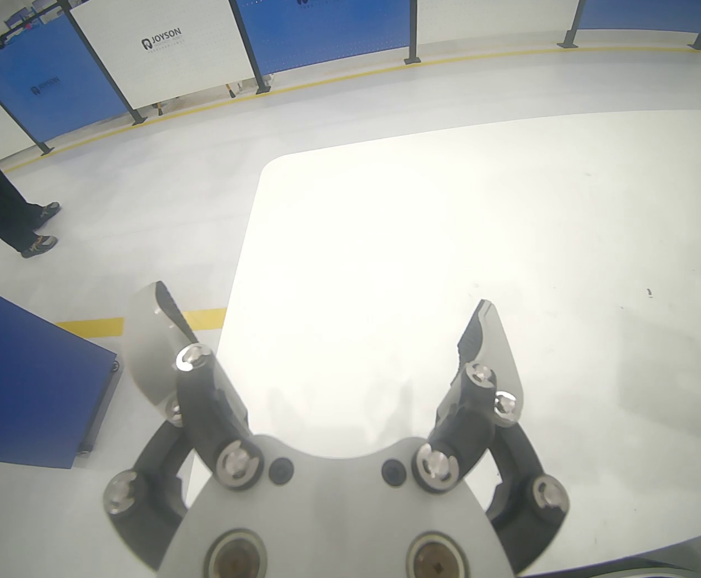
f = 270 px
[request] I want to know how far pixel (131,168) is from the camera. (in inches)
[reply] Estimated at 79.9 in.
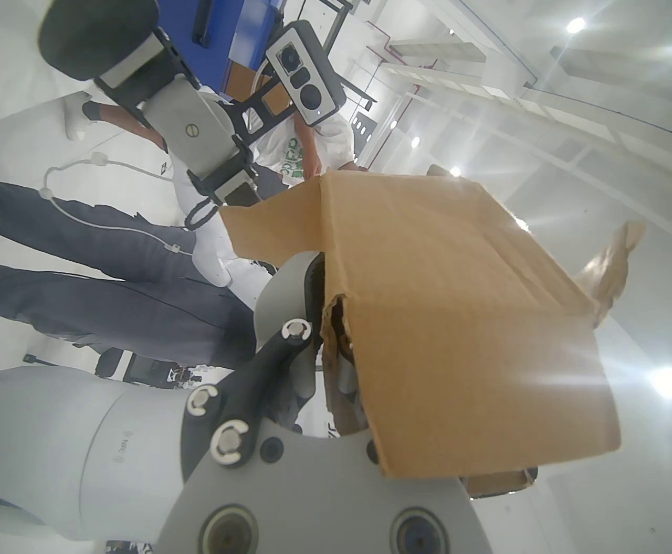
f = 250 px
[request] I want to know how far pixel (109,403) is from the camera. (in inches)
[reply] Estimated at 13.7 in.
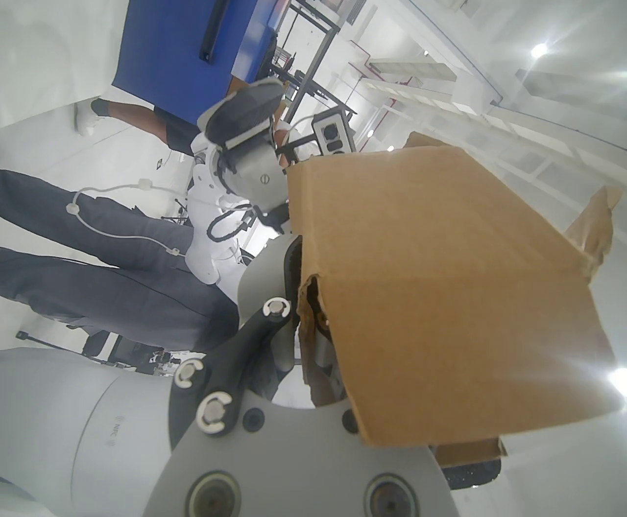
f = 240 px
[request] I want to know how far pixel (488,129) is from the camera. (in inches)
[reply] Estimated at 181.9 in.
